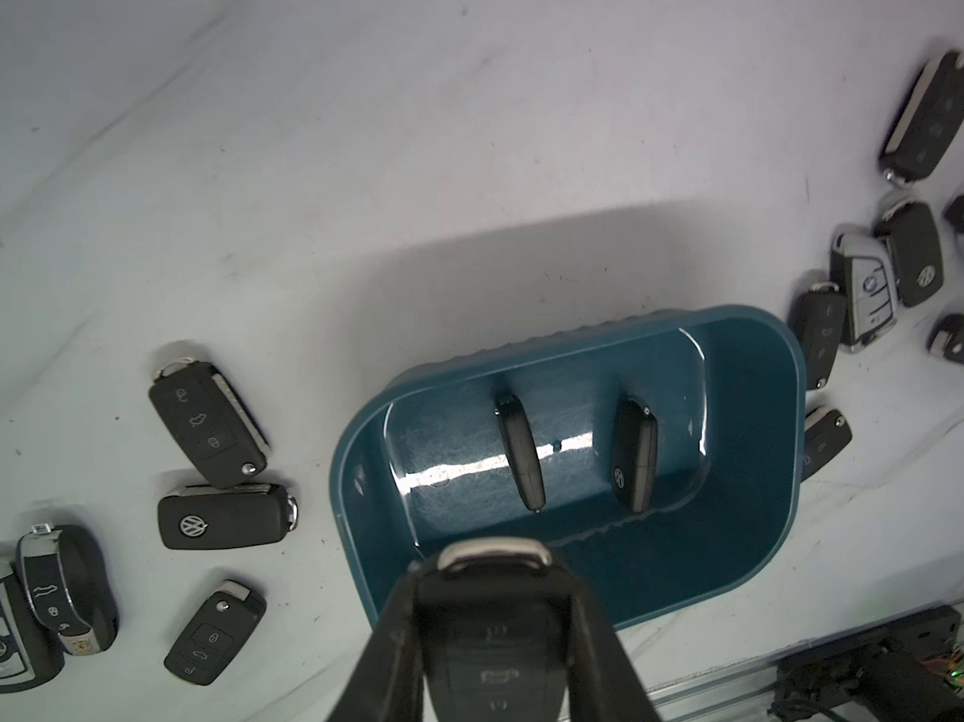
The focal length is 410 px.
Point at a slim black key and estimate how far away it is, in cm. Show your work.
Position in the image: (212, 639)
Endpoints: (182, 679), (249, 589)
Size in the image = sqrt((249 - 182)^2 + (679 - 589)^2) = 112 px
Physical size ≈ 6.8 cm
Depth = focal length * physical size / size in the image = 410 * 6.8 / 112 = 24.9 cm
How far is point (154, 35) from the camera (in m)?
0.17
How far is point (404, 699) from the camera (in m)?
0.07
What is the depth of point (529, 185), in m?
0.22
